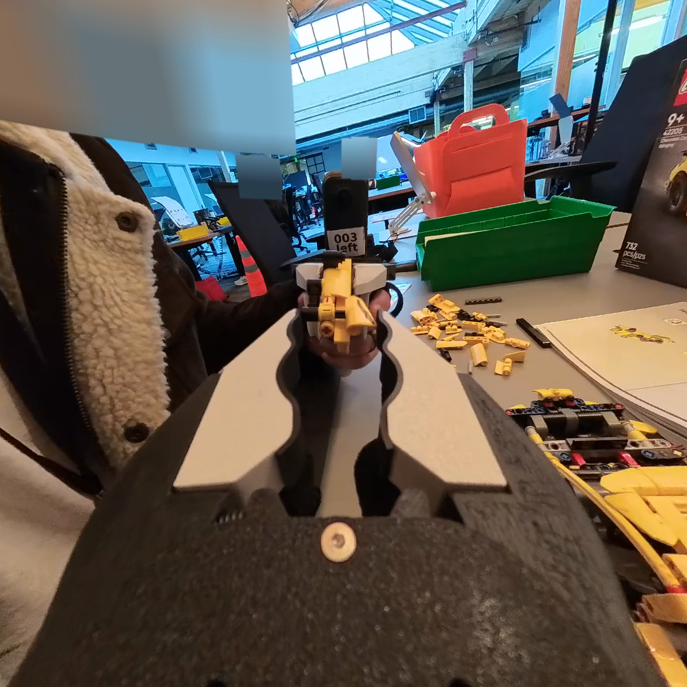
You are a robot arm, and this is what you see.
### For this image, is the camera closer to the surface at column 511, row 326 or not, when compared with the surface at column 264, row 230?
yes

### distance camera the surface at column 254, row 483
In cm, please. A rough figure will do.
That's 6 centimetres.

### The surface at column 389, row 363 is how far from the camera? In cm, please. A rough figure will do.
Roughly 10 centimetres.

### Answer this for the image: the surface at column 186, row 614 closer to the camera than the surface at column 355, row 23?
yes

